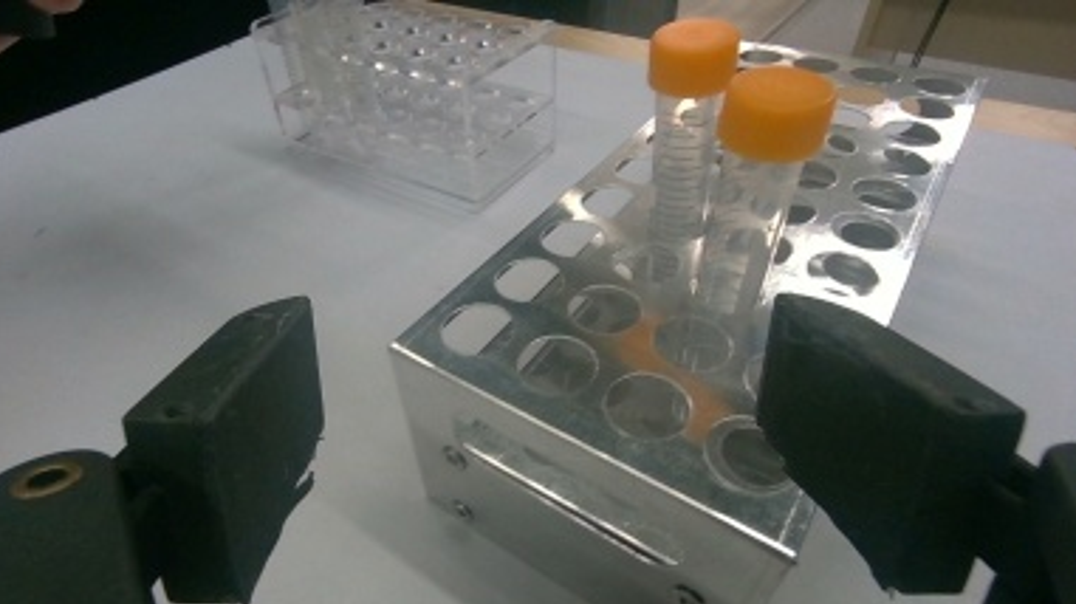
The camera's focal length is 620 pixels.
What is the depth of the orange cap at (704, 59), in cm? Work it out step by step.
Real size ≈ 1.9 cm
Edge pixels: (650, 59), (735, 59)
Size in pixels = 735 − 650 = 85 px
Distance from the camera = focal length × real size ÷ size in pixels = 620 × 1.9 ÷ 85 = 13.9 cm
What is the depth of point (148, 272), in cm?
30.5
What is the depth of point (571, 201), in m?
0.20
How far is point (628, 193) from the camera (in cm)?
20.7
